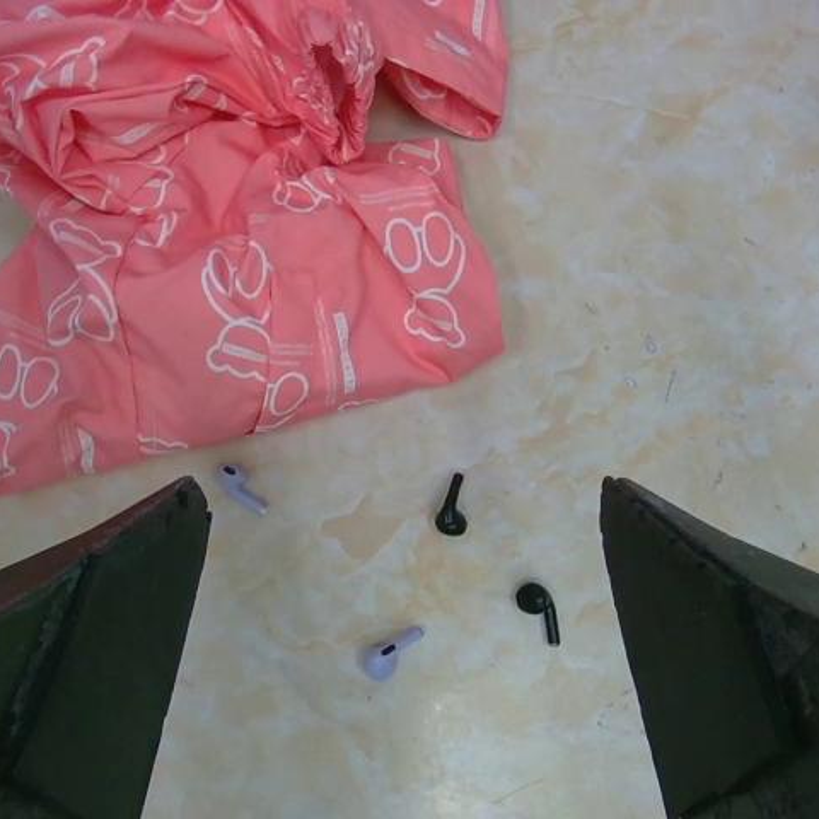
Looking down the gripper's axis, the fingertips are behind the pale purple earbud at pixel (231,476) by 112 mm.
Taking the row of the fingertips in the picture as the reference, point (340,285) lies above it.
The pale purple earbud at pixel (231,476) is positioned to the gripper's left.
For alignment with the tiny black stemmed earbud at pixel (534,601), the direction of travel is right.
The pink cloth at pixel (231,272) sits 186 mm from the gripper's fingertips.
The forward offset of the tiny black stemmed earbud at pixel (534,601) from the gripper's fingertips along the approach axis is 60 mm.
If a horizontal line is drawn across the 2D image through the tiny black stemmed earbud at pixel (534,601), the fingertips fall above it.
